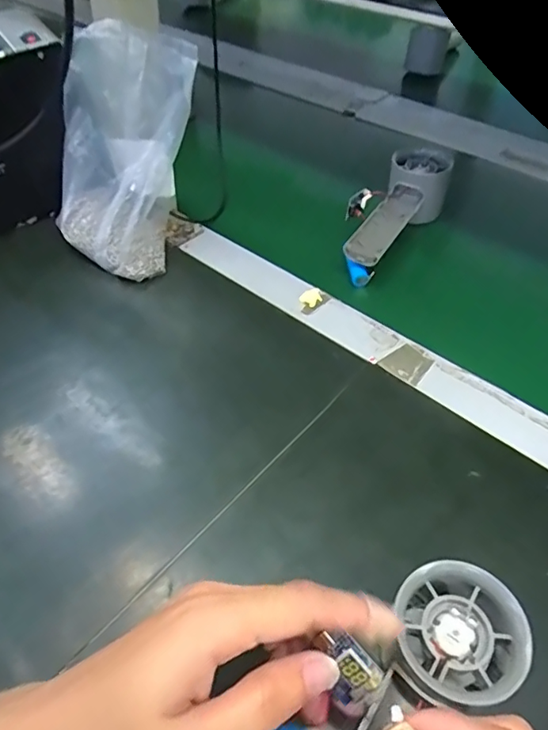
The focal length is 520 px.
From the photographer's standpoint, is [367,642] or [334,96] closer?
[367,642]

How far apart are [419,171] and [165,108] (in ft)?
0.799

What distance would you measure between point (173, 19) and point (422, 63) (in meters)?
0.493

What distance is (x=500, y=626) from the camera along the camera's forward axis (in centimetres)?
23.5

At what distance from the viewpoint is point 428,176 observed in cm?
49.4

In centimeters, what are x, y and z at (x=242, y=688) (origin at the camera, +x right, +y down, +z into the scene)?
(-1.2, 12.2, 19.7)

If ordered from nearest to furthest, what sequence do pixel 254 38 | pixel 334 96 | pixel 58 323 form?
pixel 58 323, pixel 334 96, pixel 254 38

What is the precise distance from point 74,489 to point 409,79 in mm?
749

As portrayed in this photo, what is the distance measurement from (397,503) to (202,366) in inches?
6.96

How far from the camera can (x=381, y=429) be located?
0.359 metres

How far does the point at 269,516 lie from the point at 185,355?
6.05 inches

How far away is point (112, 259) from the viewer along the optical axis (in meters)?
0.457

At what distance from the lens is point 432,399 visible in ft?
1.228

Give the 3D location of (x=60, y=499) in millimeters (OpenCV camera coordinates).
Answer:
(-135, 85, 330)

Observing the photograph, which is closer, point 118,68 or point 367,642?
point 367,642

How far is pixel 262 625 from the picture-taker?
19.9 cm

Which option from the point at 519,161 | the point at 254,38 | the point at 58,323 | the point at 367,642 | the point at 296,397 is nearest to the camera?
the point at 367,642

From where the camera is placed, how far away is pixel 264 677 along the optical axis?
0.655ft

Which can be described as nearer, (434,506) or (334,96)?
(434,506)

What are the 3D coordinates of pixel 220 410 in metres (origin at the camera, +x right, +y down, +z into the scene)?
(-0.038, 0.033, 0.377)

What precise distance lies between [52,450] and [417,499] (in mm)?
242

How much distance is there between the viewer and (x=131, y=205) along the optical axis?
1.466 feet

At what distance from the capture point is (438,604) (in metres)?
0.243
